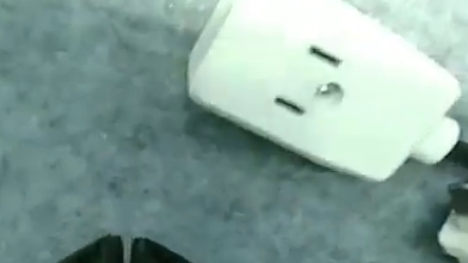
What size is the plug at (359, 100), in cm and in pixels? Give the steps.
Physical span ~ 6.6 cm
Opposite edges: (209, 19), (450, 149)
Apparent span = sqrt((450 - 209)**2 + (149 - 19)**2) = 274 px
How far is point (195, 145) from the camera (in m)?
0.14
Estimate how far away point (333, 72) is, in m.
0.12
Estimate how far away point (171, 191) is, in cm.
14.7
